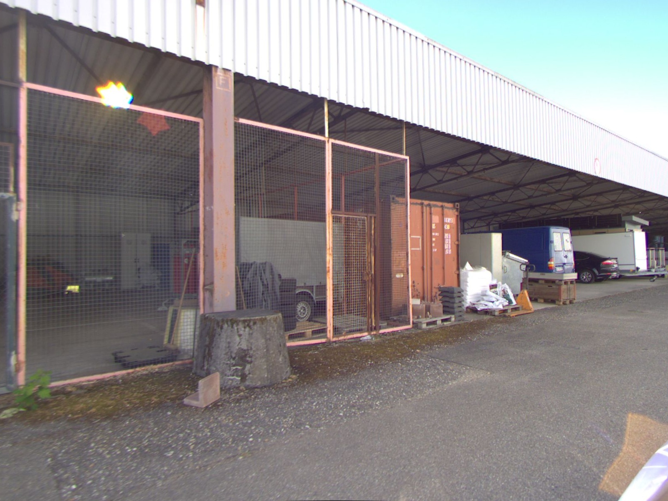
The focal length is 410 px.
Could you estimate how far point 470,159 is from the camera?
17213mm

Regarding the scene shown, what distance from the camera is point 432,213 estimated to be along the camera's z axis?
9.53 m

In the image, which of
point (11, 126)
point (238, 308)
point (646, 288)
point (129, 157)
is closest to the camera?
point (238, 308)

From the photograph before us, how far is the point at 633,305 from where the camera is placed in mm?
10932

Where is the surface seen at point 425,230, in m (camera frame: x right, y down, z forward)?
(2.08, -0.44, 9.38)

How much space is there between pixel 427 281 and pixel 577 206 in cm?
2897

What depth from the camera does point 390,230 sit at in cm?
861

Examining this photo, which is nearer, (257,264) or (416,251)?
(257,264)

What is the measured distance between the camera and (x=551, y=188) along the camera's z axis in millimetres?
24186

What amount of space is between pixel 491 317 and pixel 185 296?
258 inches

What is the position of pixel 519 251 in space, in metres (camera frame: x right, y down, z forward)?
(6.91, 0.04, 15.40)

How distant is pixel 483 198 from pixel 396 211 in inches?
774

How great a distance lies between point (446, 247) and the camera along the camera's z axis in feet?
32.3

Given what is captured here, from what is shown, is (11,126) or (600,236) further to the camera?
(600,236)

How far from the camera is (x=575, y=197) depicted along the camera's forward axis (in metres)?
26.6

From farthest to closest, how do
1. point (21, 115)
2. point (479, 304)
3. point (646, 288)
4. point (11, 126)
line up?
point (646, 288)
point (11, 126)
point (479, 304)
point (21, 115)

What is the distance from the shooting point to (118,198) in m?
17.7

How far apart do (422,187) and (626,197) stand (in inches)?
736

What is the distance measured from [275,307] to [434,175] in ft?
48.2

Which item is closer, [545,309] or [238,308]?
[238,308]

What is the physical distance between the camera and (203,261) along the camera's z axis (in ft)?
18.7

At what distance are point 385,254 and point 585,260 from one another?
47.6 ft

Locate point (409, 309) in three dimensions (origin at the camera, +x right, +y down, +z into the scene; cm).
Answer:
(145, 110, 796)
